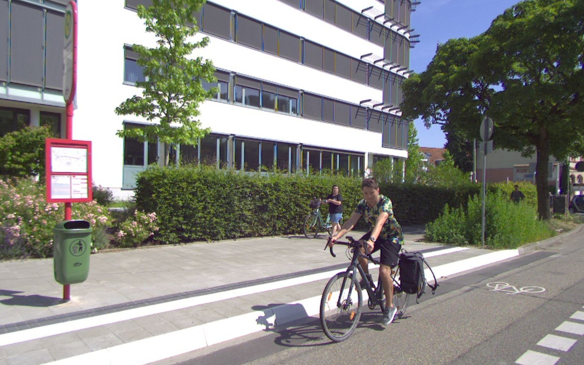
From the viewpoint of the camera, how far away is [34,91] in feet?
44.3

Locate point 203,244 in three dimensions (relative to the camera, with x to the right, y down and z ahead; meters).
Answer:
(-2.14, 1.43, 9.43)

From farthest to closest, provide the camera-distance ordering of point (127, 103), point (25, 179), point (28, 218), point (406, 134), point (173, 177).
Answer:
point (406, 134) > point (25, 179) > point (127, 103) > point (173, 177) > point (28, 218)

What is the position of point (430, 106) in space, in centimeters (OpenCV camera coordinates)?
(739, -394, 2243)

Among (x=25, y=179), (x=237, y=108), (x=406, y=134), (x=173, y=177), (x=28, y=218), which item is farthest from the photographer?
(x=406, y=134)

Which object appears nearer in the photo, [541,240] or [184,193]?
[184,193]

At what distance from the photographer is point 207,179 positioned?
9920 millimetres

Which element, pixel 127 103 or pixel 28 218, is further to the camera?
pixel 127 103

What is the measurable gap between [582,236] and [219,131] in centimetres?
1546

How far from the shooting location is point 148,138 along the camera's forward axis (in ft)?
36.0

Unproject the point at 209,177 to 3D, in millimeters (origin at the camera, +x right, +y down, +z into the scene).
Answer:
(-2100, -120, 9954)

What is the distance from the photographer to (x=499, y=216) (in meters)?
11.5

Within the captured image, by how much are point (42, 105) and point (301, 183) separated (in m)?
10.2

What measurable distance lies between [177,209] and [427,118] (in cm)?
1801

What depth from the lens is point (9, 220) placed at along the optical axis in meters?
7.10

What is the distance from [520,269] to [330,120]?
1847cm

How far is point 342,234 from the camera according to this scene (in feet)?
15.2

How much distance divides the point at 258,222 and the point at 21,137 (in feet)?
23.1

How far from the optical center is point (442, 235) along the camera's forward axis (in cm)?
1177

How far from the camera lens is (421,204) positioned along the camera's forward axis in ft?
57.7

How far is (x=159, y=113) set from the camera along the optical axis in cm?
1073

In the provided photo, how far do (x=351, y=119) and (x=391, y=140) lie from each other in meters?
5.13

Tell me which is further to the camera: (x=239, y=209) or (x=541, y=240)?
(x=541, y=240)
